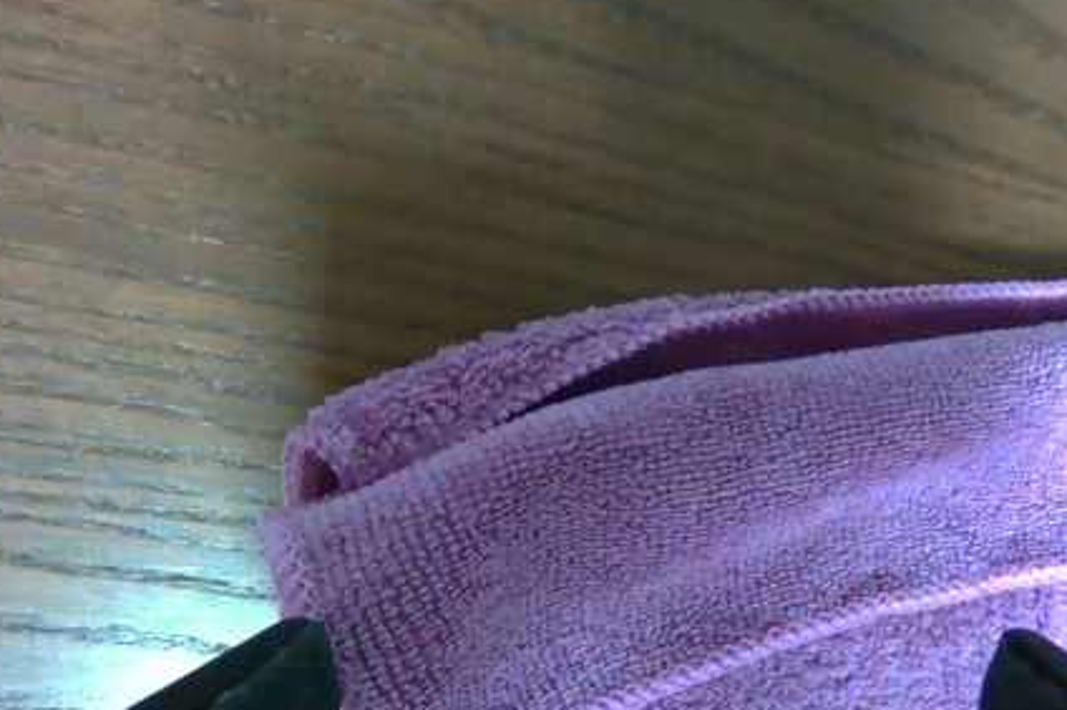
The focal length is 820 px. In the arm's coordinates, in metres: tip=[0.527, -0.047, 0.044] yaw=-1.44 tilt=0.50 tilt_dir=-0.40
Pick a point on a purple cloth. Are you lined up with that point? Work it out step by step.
Purple cloth: pixel (673, 535)
Going straight down, the gripper lands at: (597, 598)
Offset right in the image ≈ 0.011 m
Offset up in the image ≈ 0.009 m
Image right, in the arm's axes = (cos(yaw), sin(yaw)) = (cos(-1.44), sin(-1.44)) = (0.130, -0.991)
Image up, in the arm's axes = (-sin(yaw), cos(yaw)) = (0.991, 0.130)
Move = offset right * image right + offset up * image up = 0.011 * (0.130, -0.991) + 0.009 * (0.991, 0.130) = (0.010, -0.010) m
Goal = tip + move = (0.527, -0.047) + (0.010, -0.010) = (0.537, -0.057) m
Length of the move = sqrt(0.010^2 + (-0.010)^2) = 0.014 m
Lined up (within 0.02 m)? 0.014 < 0.02, so yes
